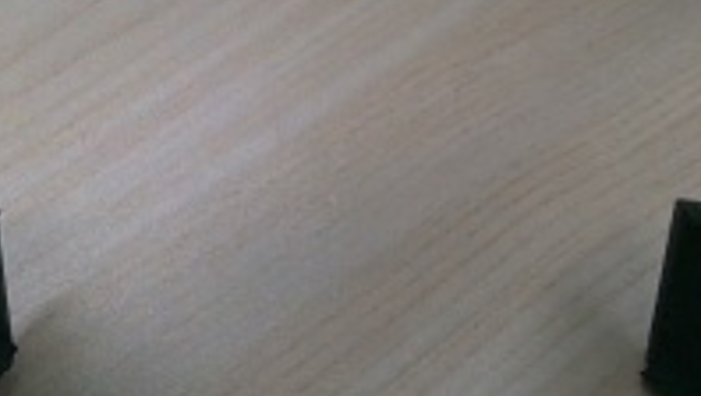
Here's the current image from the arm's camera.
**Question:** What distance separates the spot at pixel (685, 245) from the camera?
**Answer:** 0.089 meters

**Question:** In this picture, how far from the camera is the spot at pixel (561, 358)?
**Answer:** 0.110 meters

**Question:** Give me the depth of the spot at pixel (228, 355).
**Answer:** 0.105 meters

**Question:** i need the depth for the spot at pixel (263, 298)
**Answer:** 0.109 meters

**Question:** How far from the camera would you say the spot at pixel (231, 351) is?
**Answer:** 0.105 meters

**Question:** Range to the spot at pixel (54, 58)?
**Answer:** 0.123 meters

